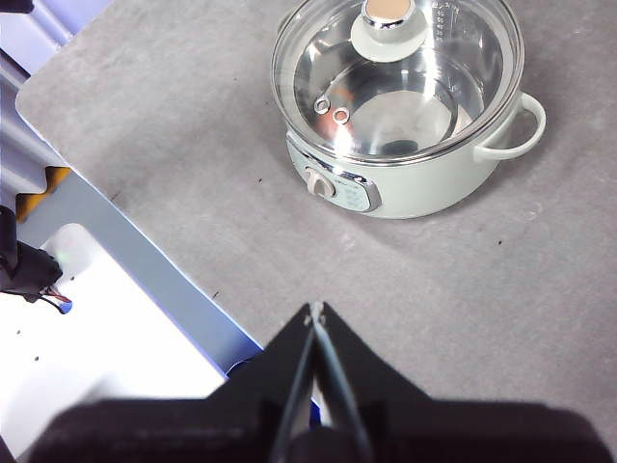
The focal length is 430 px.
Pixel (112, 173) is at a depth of 62.2cm.
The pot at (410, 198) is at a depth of 43.3cm.
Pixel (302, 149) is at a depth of 43.7cm.
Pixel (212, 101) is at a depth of 63.5cm.
